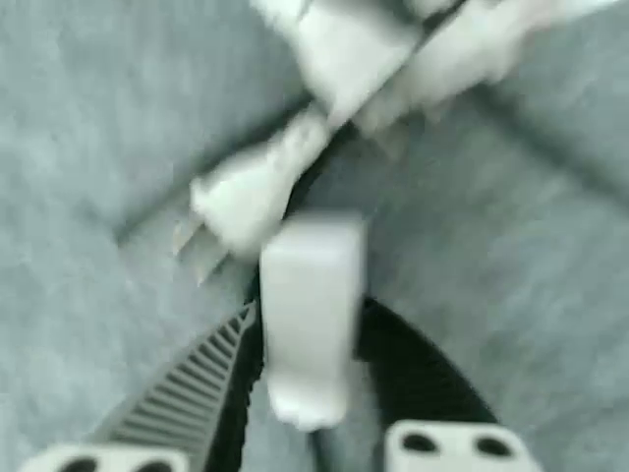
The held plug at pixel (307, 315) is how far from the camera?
11.0 centimeters
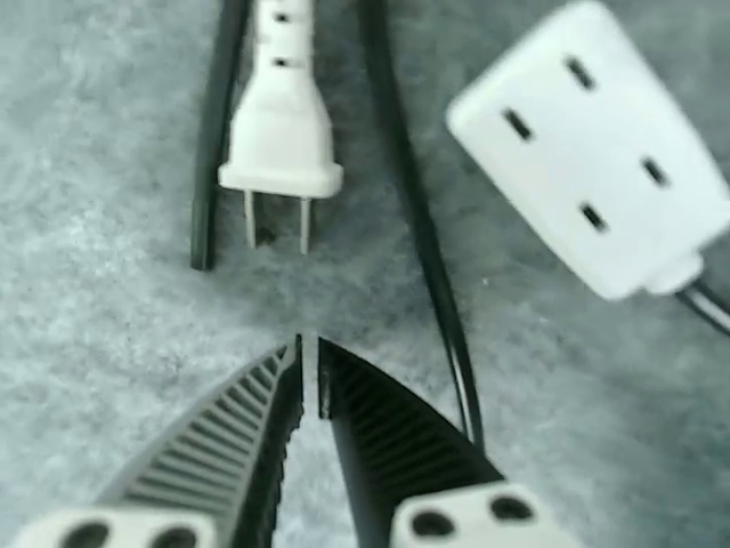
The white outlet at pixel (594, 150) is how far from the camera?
8.7 centimeters
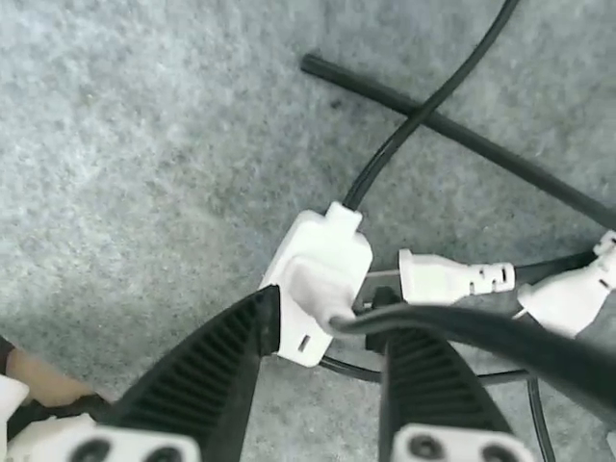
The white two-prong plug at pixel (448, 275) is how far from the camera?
15.1 centimeters
